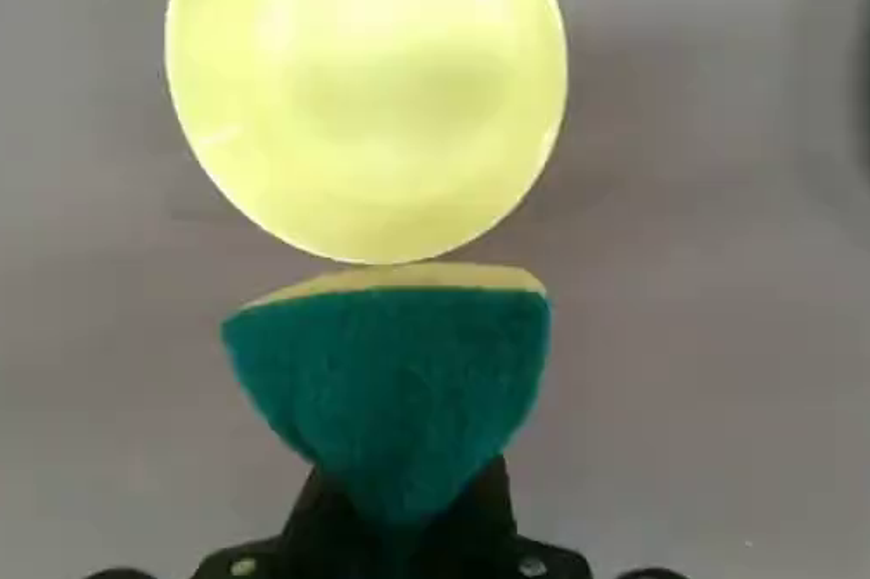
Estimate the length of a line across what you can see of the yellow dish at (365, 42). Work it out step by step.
Actual size ≈ 12.3 cm
Edge pixels: (166, 60), (564, 60)
Apparent size = 564 − 166 = 398 px
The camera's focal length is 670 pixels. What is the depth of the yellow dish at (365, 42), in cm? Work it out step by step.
Depth = focal length × actual size / apparent size = 670 × 12.3 / 398 = 20.7 cm
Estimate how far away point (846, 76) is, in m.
0.230
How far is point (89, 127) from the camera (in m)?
0.250
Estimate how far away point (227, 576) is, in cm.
10.2
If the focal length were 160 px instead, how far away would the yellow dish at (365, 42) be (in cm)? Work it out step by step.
Depth = focal length × actual size / apparent size = 160 × 12.3 / 398 = 4.9 cm
